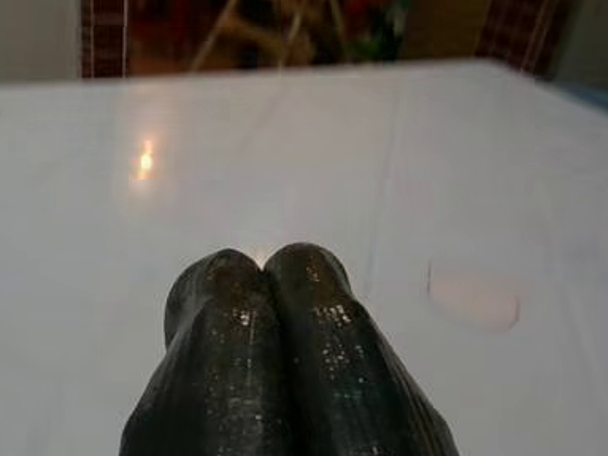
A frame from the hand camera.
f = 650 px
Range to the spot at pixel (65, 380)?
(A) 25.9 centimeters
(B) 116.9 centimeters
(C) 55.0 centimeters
(A)
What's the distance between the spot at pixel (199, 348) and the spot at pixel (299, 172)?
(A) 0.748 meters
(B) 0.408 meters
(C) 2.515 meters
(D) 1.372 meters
(B)
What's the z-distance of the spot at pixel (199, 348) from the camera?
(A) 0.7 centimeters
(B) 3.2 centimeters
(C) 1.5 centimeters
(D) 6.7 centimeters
(D)
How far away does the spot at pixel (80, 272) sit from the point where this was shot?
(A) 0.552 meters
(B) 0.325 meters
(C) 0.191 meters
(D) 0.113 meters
(B)
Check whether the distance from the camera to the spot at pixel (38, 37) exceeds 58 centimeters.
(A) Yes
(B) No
(A)
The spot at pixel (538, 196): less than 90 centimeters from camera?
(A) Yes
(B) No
(A)
